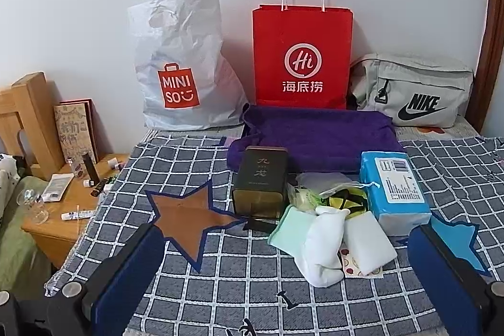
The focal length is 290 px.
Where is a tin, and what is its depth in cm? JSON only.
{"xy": [260, 186], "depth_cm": 44.1}
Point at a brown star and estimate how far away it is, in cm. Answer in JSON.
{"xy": [188, 217], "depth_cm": 45.6}
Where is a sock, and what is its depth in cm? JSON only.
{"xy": [323, 251], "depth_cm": 35.9}
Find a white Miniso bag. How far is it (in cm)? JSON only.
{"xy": [181, 69], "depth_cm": 56.9}
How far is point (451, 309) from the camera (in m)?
0.07
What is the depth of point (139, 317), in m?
0.30
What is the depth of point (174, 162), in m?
0.58
